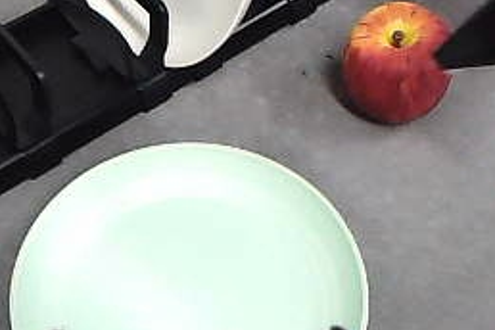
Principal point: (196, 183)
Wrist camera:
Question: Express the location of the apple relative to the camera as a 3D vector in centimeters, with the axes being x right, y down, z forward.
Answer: (12.2, -7.6, 53.8)

